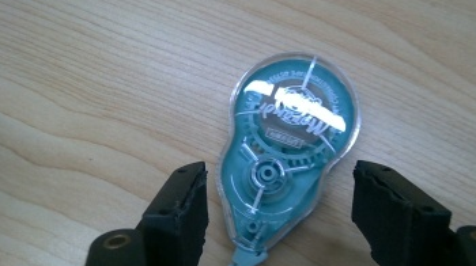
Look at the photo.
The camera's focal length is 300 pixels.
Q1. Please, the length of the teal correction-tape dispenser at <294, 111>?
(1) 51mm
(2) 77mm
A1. 2

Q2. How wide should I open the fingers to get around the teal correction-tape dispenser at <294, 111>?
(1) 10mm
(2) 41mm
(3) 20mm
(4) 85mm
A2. 2

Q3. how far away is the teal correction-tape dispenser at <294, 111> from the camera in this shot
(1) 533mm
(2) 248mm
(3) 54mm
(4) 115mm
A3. 4

